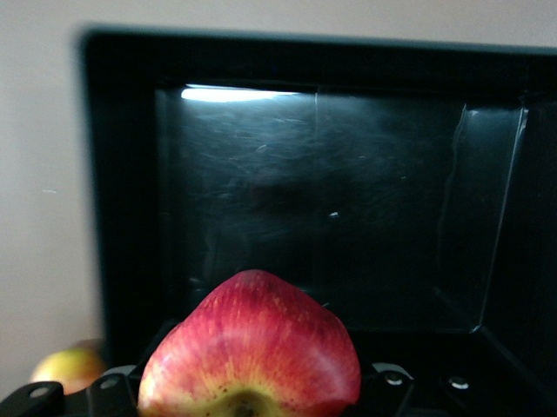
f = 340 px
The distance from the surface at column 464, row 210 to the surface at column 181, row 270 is 256mm.
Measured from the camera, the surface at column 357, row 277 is 306mm away.
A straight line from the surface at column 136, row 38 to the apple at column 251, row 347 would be 171mm long.
